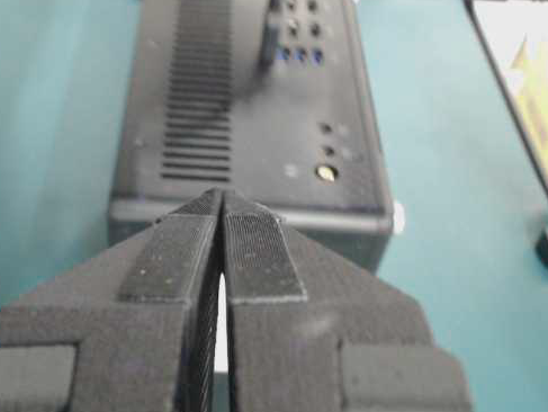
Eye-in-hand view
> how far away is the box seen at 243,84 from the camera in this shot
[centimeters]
about 34cm
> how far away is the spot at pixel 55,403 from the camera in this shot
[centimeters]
about 7cm
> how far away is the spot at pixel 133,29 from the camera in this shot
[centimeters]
about 66cm
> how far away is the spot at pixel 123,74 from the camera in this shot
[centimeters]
about 61cm
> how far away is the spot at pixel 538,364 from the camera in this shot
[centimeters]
about 48cm
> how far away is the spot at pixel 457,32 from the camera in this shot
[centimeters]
about 73cm
